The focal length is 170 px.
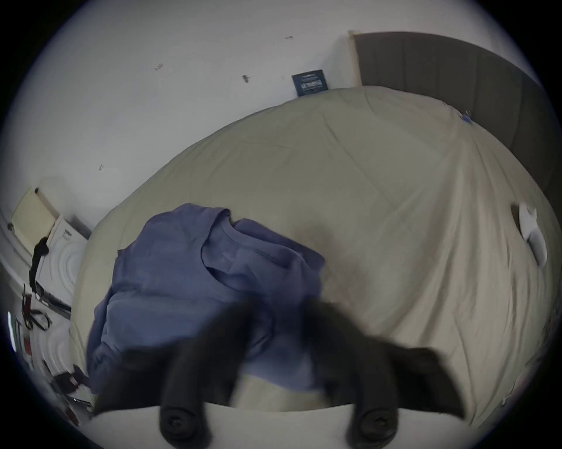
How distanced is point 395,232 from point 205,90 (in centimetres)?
89.8

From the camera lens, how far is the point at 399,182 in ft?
0.659

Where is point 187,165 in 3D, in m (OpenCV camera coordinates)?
(-0.332, -0.210, 0.504)

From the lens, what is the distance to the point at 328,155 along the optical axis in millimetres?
280

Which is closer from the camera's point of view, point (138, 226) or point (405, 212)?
point (405, 212)

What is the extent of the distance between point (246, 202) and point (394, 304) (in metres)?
0.249

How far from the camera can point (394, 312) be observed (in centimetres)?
12.3

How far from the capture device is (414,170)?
20.2 cm

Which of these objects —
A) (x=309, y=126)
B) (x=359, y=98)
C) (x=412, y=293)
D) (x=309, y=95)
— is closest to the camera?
(x=412, y=293)

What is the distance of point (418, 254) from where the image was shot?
14.3 cm

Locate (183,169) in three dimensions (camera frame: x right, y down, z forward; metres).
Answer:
(-0.332, -0.187, 0.486)

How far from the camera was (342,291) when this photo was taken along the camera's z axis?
0.153 metres

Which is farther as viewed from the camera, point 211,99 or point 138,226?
point 211,99

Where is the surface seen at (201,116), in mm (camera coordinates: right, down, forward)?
(-393, -535, 646)

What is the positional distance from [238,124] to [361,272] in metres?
0.710

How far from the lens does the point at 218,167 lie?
389 millimetres

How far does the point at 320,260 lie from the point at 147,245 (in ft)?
0.973

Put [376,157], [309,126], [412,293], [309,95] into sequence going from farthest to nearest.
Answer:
1. [309,95]
2. [309,126]
3. [376,157]
4. [412,293]

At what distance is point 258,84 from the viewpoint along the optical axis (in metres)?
0.613

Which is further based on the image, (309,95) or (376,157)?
(309,95)

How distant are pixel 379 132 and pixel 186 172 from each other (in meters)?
0.541

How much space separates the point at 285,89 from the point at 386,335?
0.967m

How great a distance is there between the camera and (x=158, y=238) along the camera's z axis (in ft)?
0.801
